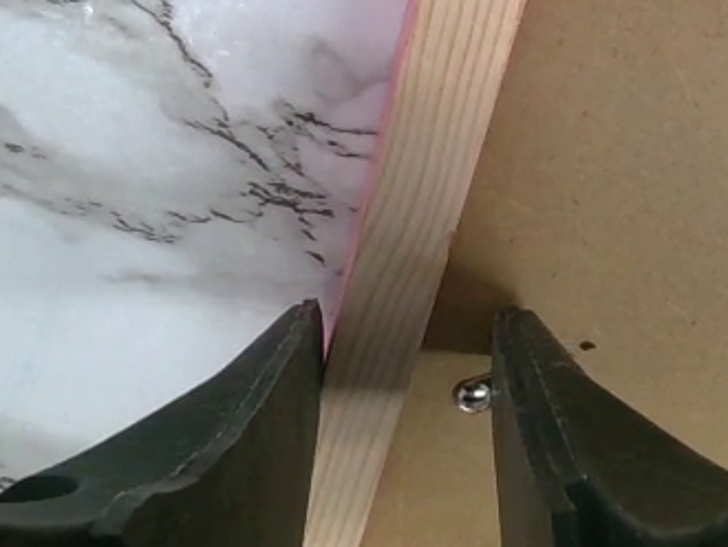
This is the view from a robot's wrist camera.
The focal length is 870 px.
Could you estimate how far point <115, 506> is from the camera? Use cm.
6.7
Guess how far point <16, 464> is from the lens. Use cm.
18.8
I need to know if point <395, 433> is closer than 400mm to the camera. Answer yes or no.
Yes
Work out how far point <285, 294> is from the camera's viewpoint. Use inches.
6.4
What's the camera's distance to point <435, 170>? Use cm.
13.2
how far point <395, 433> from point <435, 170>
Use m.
0.059
